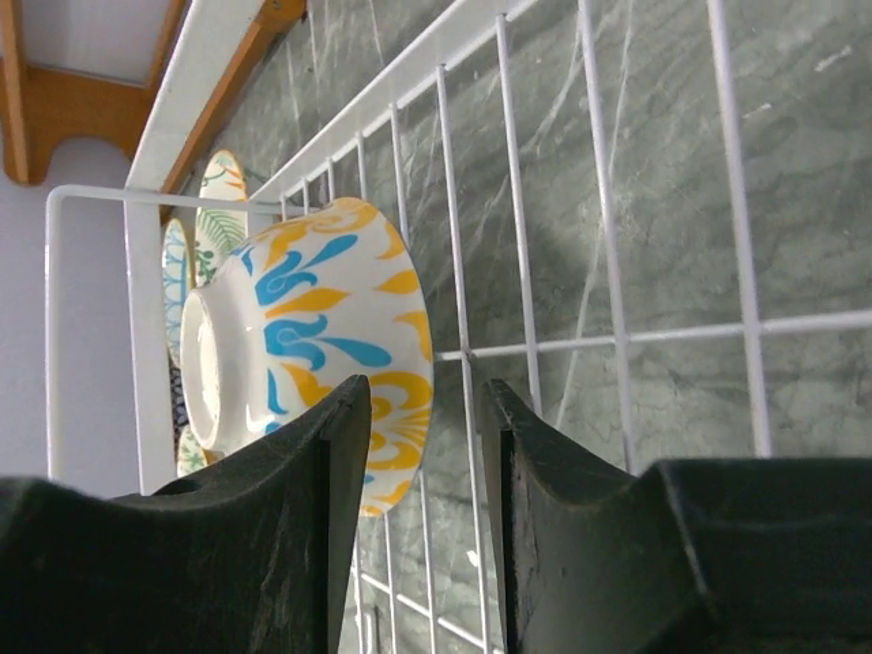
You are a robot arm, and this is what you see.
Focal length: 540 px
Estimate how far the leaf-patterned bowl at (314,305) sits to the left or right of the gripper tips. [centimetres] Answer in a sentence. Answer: The horizontal offset in the image from the tool tip to the leaf-patterned bowl at (314,305) is 3.8 cm left.
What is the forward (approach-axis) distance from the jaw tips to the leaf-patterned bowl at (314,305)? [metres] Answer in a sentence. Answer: The forward offset of the leaf-patterned bowl at (314,305) from the gripper's fingertips along the gripper's pointing direction is 0.029 m.
